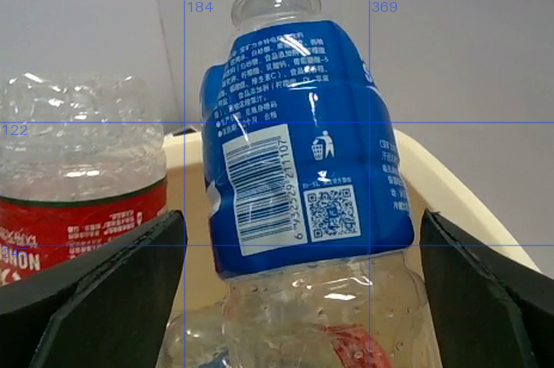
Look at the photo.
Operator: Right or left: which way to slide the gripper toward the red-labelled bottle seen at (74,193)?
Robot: left
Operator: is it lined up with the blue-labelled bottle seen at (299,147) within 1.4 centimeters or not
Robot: No.
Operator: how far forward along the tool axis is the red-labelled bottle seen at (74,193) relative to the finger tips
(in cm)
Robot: 1.1
